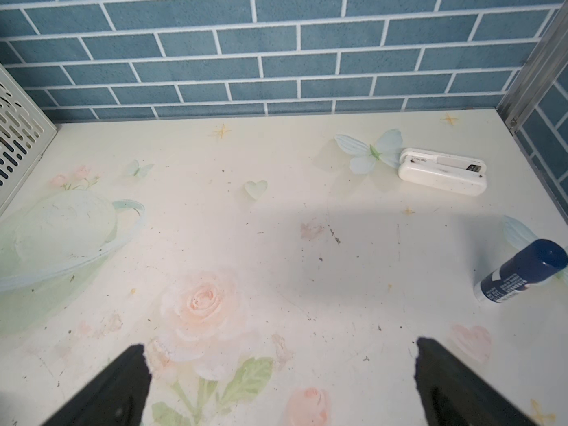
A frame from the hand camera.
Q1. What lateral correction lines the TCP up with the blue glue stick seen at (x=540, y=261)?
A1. 21.6 cm to the right, roughly.

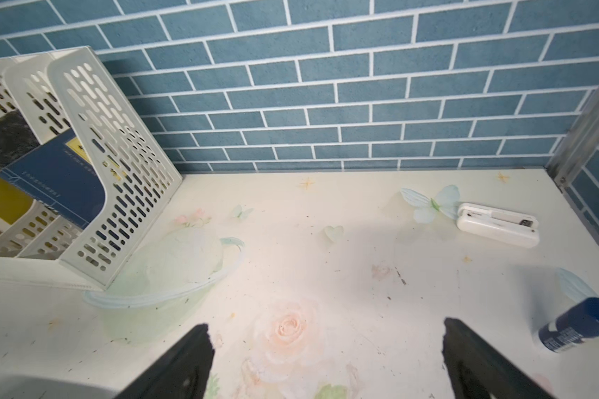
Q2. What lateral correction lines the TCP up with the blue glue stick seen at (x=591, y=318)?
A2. 24.6 cm to the right, roughly.

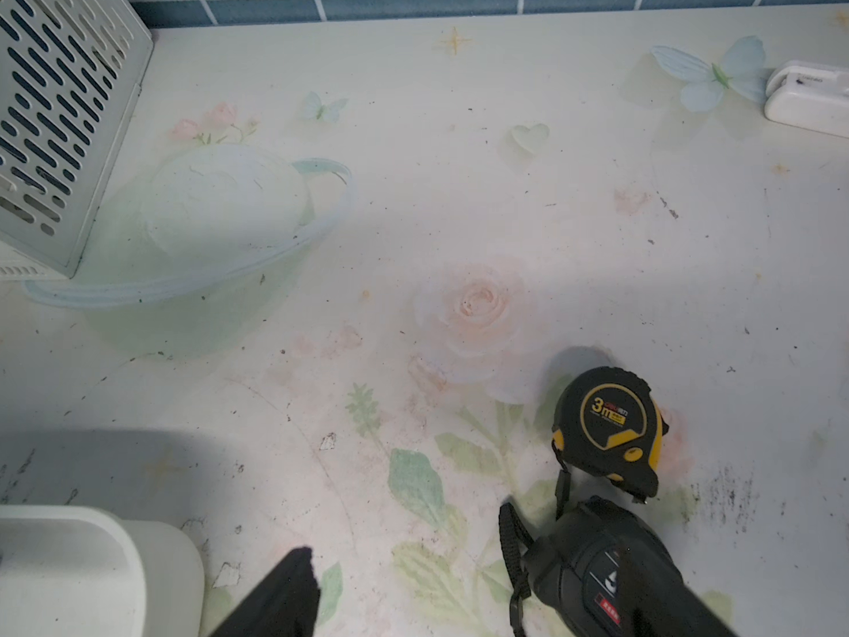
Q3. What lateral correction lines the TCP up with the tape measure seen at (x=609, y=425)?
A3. 9.0 cm to the right, roughly.

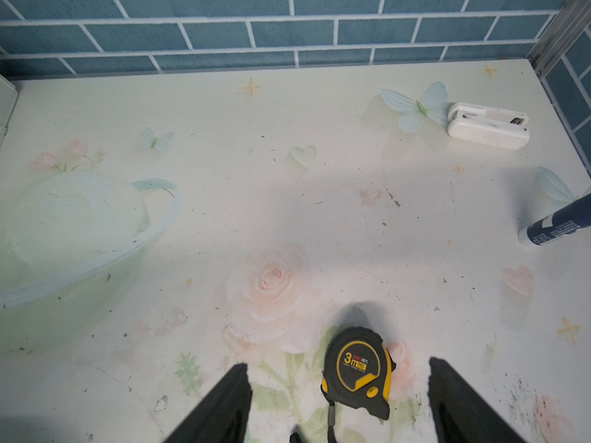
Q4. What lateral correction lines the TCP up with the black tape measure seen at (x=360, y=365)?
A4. 2.3 cm to the right, roughly.

